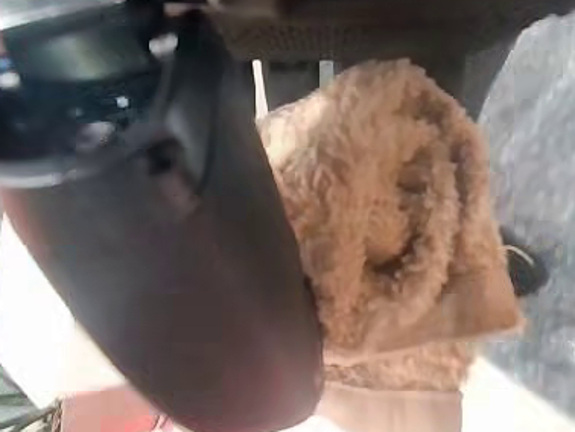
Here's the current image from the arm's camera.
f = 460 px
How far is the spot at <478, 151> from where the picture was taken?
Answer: 8 cm
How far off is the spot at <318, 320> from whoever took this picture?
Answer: 8 cm
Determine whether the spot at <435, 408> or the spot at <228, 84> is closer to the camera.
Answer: the spot at <228, 84>
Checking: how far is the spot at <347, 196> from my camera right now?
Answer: 8 cm
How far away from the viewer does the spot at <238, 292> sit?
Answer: 7 cm
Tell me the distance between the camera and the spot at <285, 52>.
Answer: 7 cm
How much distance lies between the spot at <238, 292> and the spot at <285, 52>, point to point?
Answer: 4 cm
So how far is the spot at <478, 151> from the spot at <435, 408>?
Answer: 6 cm
